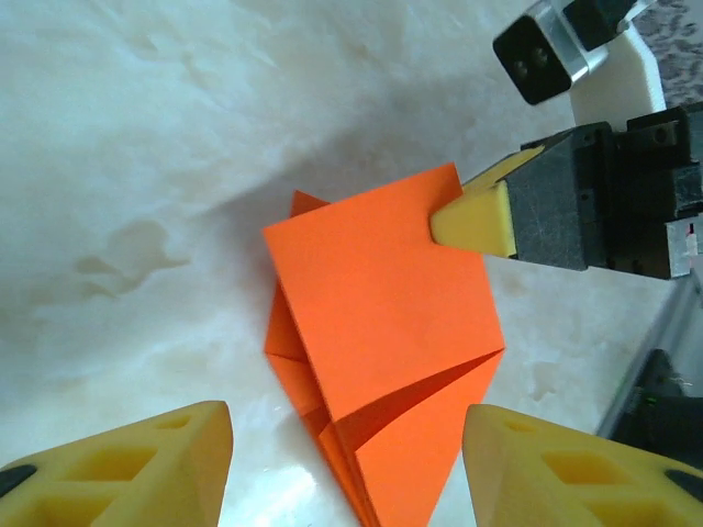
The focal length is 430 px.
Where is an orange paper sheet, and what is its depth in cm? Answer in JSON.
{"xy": [385, 340], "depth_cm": 20.5}
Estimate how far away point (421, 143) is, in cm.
32.2
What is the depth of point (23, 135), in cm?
17.4
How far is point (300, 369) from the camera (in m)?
0.220
